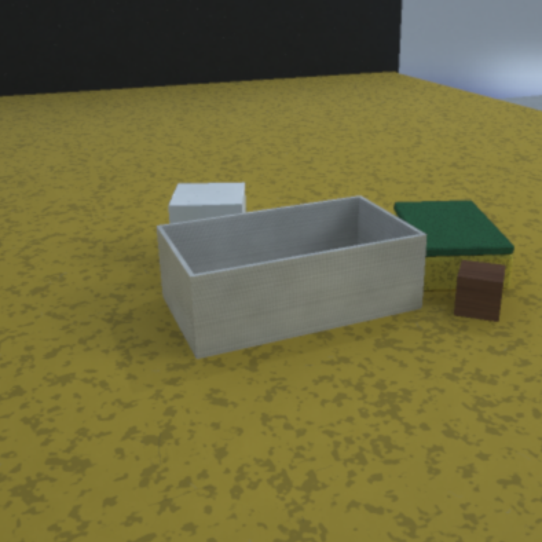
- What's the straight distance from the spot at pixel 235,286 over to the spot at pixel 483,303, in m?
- 0.138 meters.
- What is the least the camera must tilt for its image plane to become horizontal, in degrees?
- 66°.
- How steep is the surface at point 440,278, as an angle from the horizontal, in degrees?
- 90°.
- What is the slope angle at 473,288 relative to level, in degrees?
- 90°.
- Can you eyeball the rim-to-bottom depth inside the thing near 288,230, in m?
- 0.043 meters.
